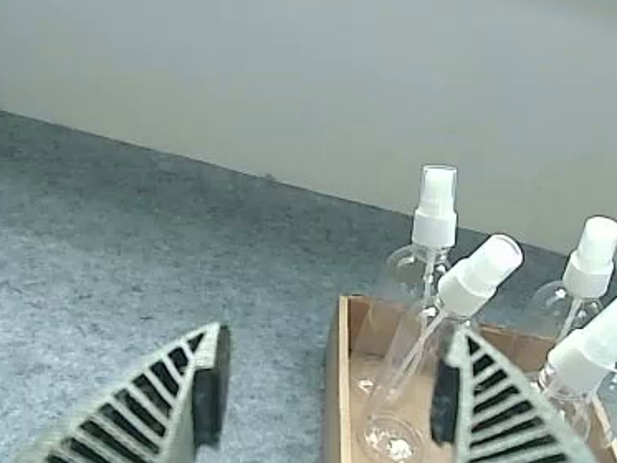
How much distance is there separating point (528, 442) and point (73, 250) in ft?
1.44

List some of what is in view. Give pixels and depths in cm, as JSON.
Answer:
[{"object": "pale wall", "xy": [159, 22], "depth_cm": 58.1}]

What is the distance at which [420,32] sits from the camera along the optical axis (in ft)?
1.86

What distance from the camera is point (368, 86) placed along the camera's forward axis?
1.948 ft

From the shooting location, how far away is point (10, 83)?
620 mm

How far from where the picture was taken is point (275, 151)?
0.63 metres

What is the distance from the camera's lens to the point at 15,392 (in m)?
0.39

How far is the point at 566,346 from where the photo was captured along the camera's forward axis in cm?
33.0

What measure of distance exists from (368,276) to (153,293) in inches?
6.40

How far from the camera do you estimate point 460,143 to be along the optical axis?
0.61 meters

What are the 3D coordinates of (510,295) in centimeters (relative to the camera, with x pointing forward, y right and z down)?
(58.1, 15.6, 4.9)

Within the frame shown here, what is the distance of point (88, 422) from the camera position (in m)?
0.10

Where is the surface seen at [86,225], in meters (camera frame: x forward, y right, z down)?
(0.524, -0.157, -0.004)

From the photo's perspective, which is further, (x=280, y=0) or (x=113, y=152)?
(x=113, y=152)

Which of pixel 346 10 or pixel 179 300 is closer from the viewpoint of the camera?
pixel 179 300

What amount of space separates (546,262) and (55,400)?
419 millimetres

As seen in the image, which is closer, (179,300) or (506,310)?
(179,300)

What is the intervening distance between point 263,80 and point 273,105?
0.88 inches
